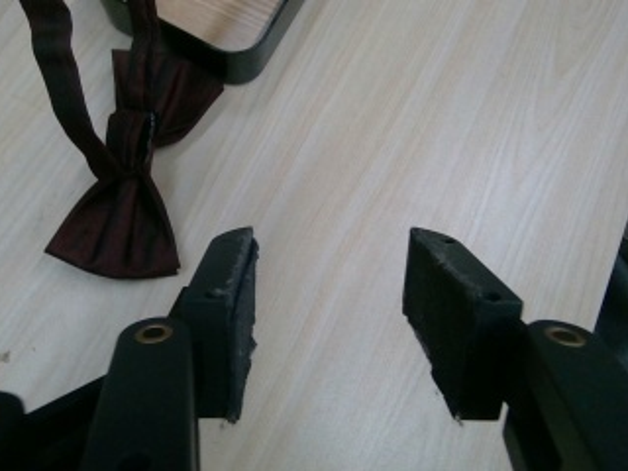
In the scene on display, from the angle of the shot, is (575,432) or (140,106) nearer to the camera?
(575,432)

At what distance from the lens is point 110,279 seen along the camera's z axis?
0.203m

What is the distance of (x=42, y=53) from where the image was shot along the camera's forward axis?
0.439 ft

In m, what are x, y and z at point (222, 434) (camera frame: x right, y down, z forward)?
(-0.043, 0.094, 0.198)

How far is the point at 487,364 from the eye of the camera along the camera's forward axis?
75mm

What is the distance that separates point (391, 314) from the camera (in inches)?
8.76

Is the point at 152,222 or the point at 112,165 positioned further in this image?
the point at 152,222

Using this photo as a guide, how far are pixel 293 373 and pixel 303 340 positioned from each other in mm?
17

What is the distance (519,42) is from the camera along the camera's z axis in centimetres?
27.3

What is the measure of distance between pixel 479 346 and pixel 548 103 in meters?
0.245

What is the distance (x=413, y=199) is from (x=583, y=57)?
0.509 ft

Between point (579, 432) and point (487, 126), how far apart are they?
23.2 cm

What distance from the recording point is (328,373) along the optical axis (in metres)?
0.211

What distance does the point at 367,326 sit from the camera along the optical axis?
0.219m

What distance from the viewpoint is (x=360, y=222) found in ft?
0.755

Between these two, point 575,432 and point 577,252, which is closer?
point 575,432

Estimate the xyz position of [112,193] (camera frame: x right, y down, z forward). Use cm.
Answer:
(-9.7, -2.0, 19.9)
